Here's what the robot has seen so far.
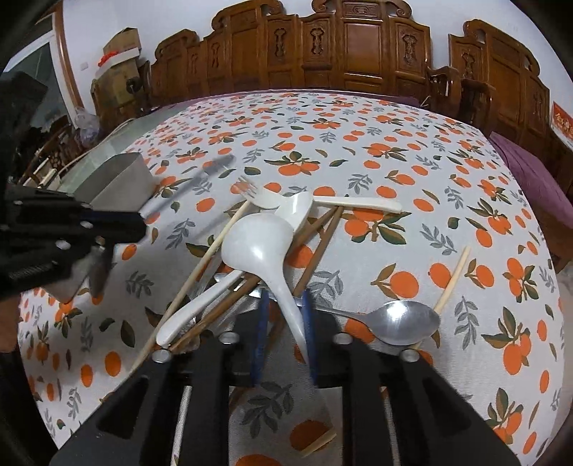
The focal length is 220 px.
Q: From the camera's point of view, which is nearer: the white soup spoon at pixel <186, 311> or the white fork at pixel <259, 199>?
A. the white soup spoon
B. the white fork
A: A
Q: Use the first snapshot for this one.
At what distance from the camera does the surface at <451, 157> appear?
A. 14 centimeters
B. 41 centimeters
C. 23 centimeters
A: C
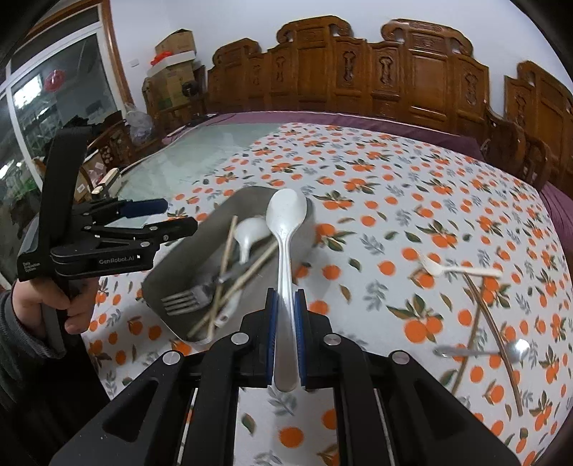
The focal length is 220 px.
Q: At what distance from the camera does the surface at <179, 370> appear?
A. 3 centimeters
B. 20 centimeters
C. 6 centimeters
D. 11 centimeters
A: C
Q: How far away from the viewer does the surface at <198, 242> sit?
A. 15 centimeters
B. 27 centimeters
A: B
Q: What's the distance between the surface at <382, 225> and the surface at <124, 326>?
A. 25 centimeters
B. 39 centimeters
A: B
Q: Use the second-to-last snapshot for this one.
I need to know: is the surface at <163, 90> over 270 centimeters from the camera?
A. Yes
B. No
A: B
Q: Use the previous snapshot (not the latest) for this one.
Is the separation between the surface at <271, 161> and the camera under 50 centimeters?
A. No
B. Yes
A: B
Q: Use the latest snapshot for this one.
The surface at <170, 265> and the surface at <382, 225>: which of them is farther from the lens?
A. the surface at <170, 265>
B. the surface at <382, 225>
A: B
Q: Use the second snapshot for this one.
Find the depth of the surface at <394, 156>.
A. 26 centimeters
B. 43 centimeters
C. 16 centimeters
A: B
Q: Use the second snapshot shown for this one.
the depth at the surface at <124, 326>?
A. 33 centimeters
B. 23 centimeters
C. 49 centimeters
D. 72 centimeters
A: B
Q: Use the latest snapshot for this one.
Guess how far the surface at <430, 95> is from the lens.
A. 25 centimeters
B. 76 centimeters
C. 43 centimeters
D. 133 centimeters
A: B
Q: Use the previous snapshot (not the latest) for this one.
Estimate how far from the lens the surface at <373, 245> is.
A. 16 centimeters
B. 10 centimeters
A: A
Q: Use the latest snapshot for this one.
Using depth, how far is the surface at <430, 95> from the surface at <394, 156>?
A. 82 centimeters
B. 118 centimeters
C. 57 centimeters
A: A
